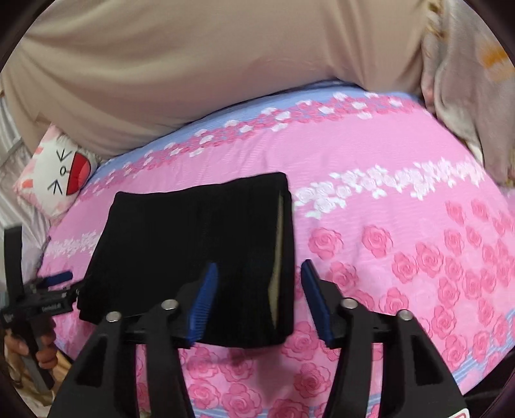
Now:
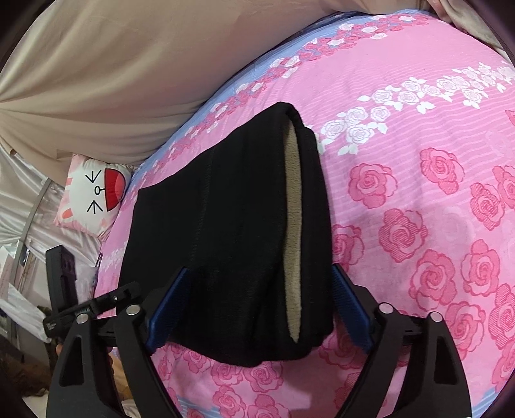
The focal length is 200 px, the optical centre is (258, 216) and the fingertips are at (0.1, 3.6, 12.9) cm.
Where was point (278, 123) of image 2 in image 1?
[275, 189]
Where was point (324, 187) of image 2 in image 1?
[293, 238]
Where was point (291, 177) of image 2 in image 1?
[278, 229]
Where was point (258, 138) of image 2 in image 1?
[258, 195]
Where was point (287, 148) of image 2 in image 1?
[278, 207]
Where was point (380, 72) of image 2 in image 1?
[354, 154]
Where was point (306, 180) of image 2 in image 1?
[285, 234]
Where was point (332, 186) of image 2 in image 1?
[298, 238]
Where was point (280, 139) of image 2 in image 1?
[275, 202]
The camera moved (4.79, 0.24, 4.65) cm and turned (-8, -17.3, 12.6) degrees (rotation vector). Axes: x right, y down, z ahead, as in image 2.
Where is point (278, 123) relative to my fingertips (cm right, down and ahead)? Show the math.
In image 1: (275, 189)
Lens distortion: small
Corrected for the turn = (275, 189) rotated by (8, 17.3, -12.6) degrees = (330, 146)
Parallax in x = 330 − 278 = 52 px
Pixels from centre = 330 − 258 = 72 px
Depth = (focal length × move right − pixels from centre × move ahead) ÷ parallax = (200 × 4.79 − 72 × 4.65) ÷ 52 = (958 − 334.8) ÷ 52 = 623.2 ÷ 52 = 12.0 cm
Right of the camera ≈ 1.3 cm
Down from the camera ≈ -6.0 cm
From the fingertips = (right, down, depth) − fingertips = (1.3, -6.0, 12.0) − (0.1, 3.6, 12.9) = (1.2, -9.6, -0.9) cm
Is that point where the fingertips would close? no
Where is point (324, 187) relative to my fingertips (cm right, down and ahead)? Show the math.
In image 1: (293, 238)
Lens distortion: small
Corrected for the turn = (293, 238) rotated by (8, 17.3, -12.6) degrees = (362, 195)
Parallax in x = 362 − 324 = 38 px
Pixels from centre = 362 − 258 = 104 px
Depth = (focal length × move right − pixels from centre × move ahead) ÷ parallax = (200 × 4.79 − 104 × 4.65) ÷ 38 = (958 − 483.6) ÷ 38 = 474.4 ÷ 38 = 12.5 cm
Right of the camera ≈ 4.4 cm
Down from the camera ≈ -1.9 cm
From the fingertips = (right, down, depth) − fingertips = (4.4, -1.9, 12.5) − (0.1, 3.6, 12.9) = (4.3, -5.5, -0.4) cm
Is that point where the fingertips would close? no
